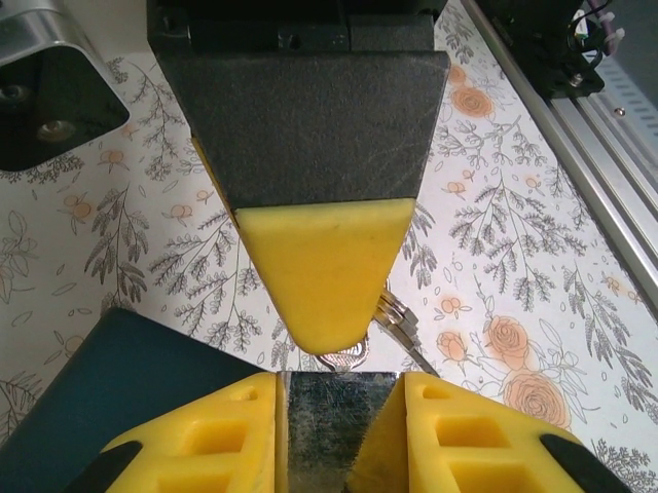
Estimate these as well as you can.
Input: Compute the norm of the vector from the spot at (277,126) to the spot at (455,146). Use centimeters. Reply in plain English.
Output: The 3D distance between the spot at (277,126) and the spot at (455,146) comes to 28.8 centimeters.
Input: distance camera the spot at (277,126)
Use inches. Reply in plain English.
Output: The z-distance from the camera to the spot at (277,126) is 2.9 inches.
